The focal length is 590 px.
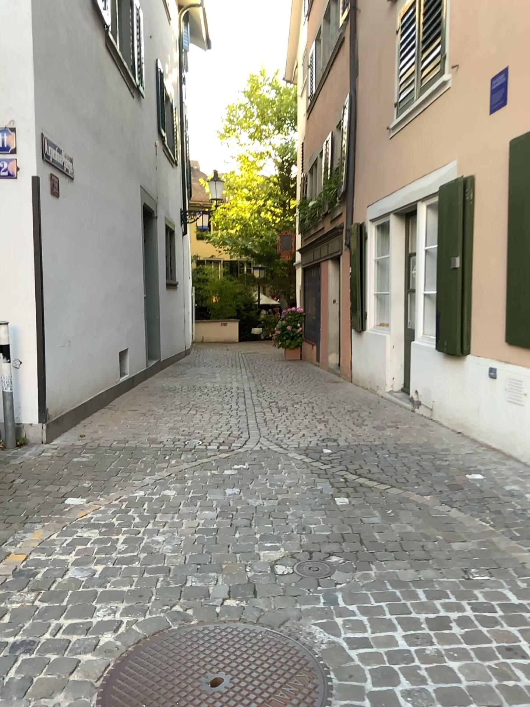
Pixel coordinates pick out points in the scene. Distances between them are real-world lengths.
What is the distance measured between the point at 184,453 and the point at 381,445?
1605mm

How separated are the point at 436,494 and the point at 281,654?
74.6 inches

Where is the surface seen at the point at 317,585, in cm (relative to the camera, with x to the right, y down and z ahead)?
(23, 101, 247)

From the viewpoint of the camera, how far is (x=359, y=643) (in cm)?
205

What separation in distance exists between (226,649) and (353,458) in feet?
8.41

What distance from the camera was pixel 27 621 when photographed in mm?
2193

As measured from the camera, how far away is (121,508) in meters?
3.38

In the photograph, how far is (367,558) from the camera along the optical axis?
2736 mm

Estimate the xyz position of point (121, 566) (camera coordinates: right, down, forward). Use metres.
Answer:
(-0.64, 0.99, 2.65)

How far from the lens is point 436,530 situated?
10.0 feet

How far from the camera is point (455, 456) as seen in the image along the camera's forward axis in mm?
4453

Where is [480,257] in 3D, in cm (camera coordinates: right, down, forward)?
(178, -73, 484)

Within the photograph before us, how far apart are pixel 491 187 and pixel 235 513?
323 cm

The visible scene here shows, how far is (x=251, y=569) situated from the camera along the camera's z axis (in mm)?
2633

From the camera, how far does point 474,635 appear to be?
2.09 meters

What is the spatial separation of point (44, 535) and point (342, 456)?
2316mm

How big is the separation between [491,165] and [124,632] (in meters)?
4.23

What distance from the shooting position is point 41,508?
3389 mm
